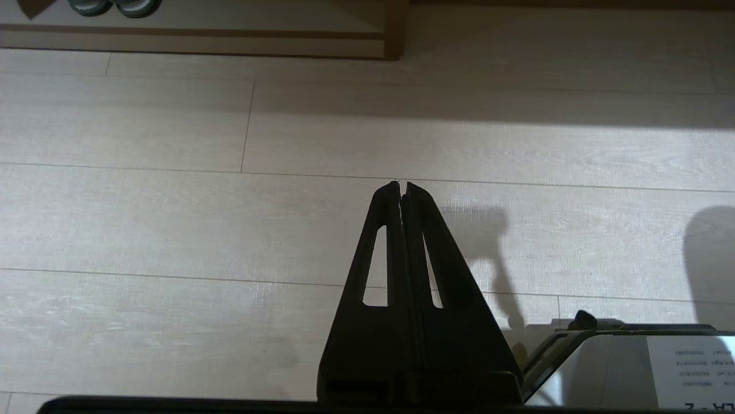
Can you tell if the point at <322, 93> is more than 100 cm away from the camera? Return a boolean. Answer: False
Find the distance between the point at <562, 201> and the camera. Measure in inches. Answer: 26.4 in
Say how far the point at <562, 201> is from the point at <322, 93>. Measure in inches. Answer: 19.4 in
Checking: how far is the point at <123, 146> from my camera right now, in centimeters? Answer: 71.9 cm
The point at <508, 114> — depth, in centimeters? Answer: 71.2 cm
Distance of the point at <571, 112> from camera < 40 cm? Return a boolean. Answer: False
